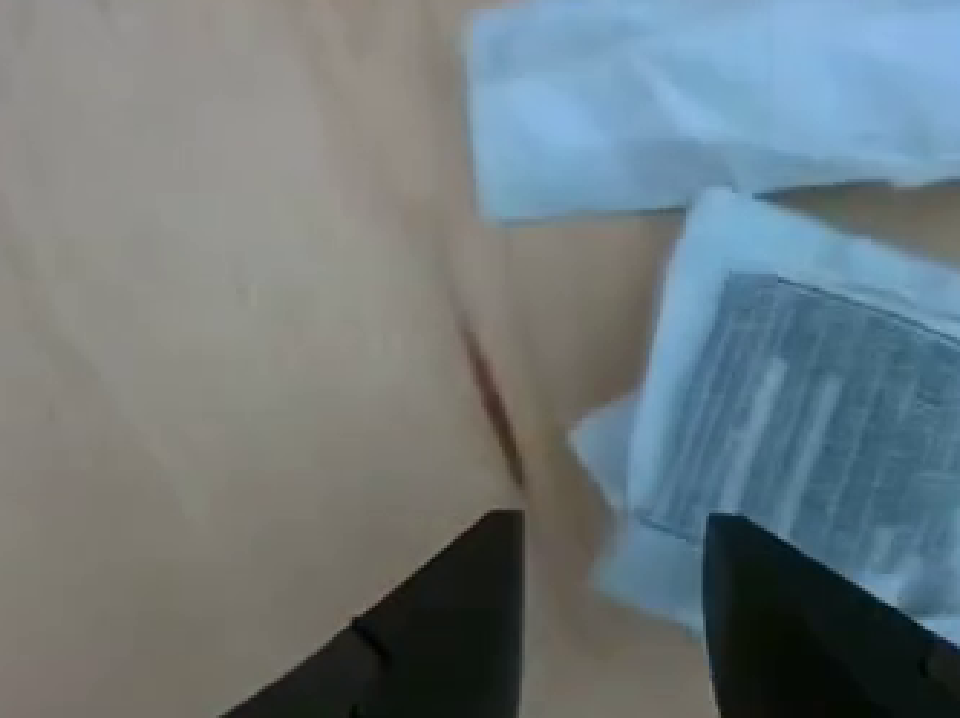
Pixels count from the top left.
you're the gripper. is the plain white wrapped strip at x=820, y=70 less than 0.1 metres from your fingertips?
Yes
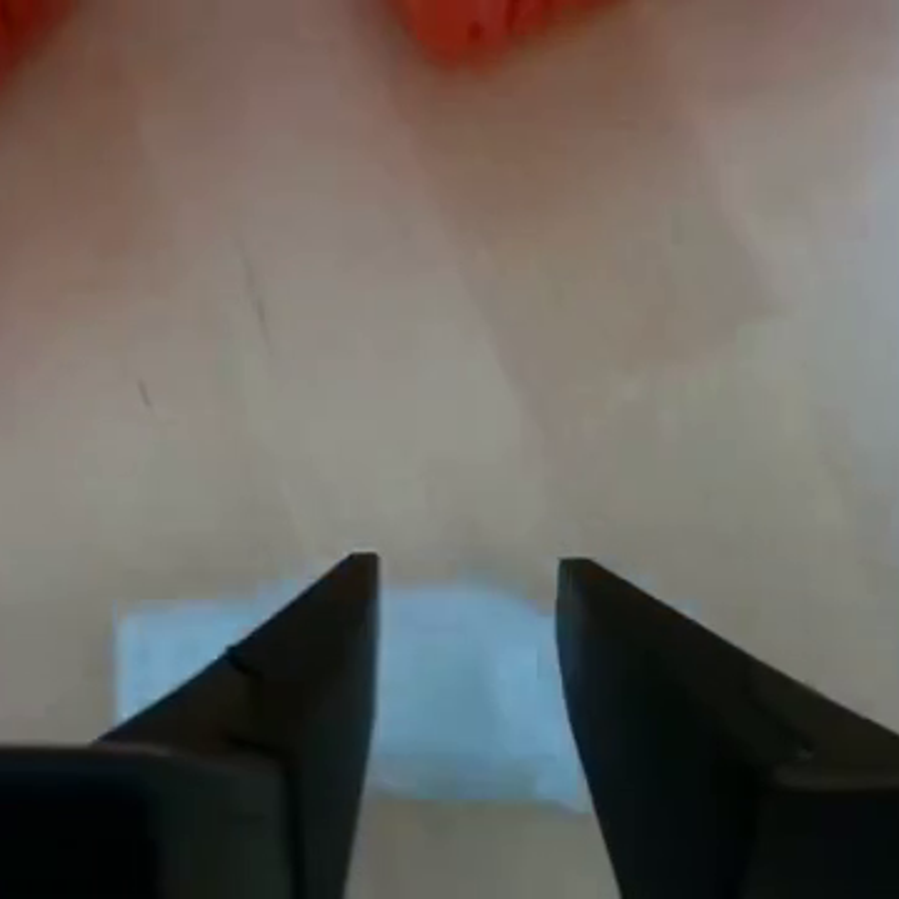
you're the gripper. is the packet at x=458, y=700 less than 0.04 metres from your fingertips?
Yes
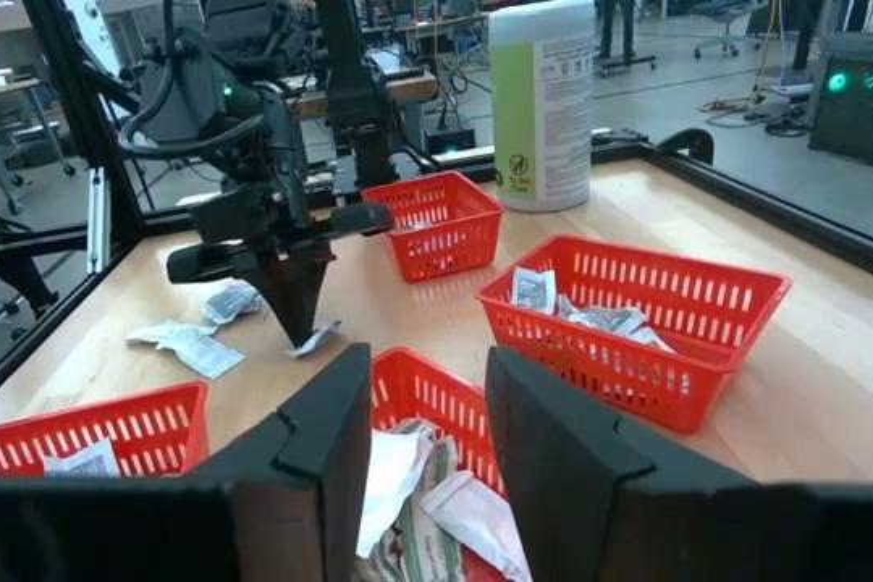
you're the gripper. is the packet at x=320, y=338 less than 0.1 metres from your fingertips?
No
